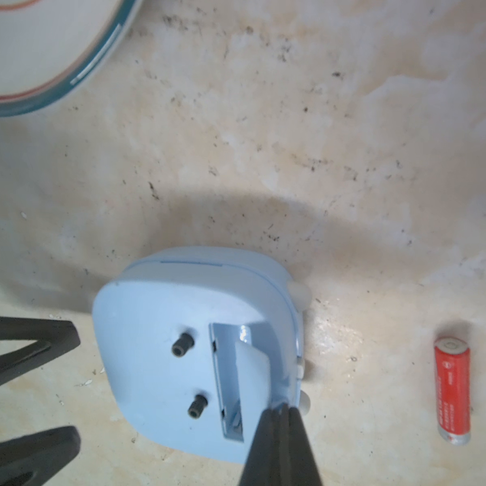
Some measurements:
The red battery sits 4.7 in from the camera.
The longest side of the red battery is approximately 2.0 in.
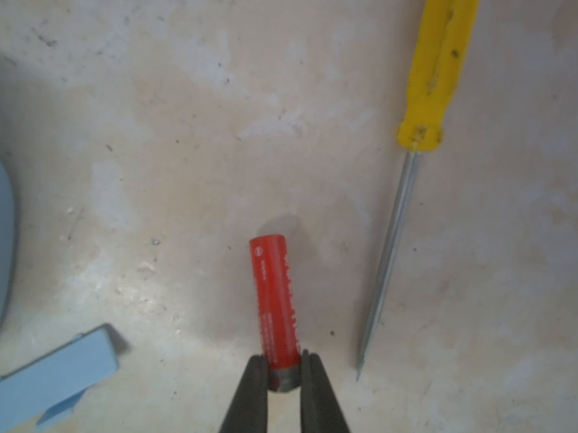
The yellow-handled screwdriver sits 3.4 in from the camera.
